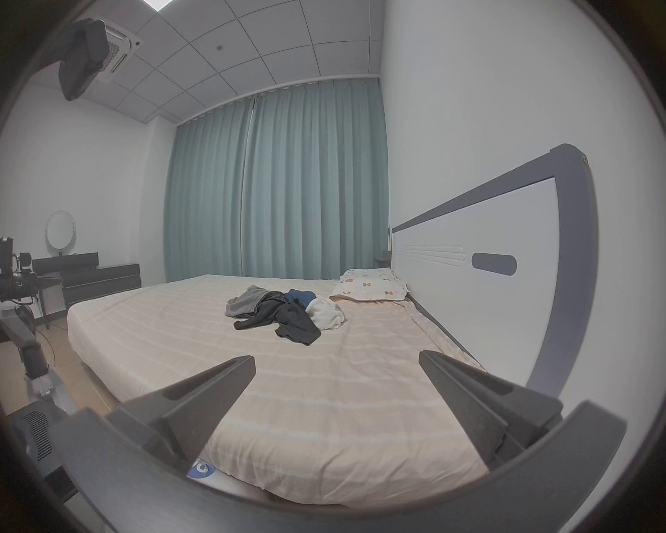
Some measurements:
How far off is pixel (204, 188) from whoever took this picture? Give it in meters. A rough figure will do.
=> 2.04 m
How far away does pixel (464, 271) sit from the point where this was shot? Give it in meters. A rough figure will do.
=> 0.44 m
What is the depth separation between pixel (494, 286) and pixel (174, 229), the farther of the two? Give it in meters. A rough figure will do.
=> 1.87 m
